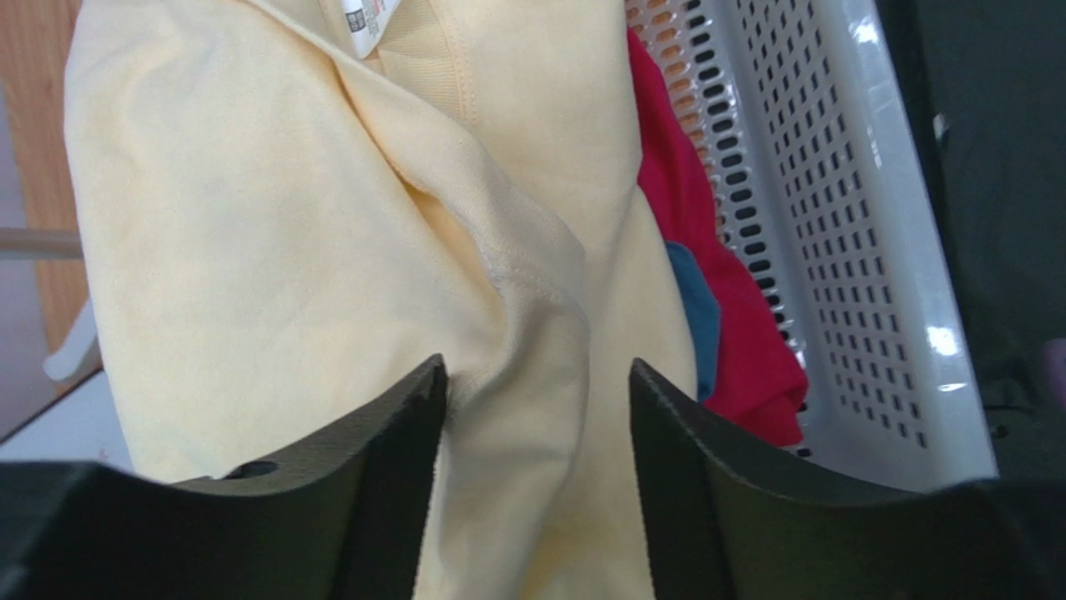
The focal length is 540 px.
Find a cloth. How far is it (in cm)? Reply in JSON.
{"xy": [353, 215], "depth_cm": 16.3}
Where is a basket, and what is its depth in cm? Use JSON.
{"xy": [775, 65], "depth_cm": 23.6}
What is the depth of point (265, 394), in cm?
17.0
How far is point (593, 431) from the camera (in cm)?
18.3
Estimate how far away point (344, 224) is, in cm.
16.3
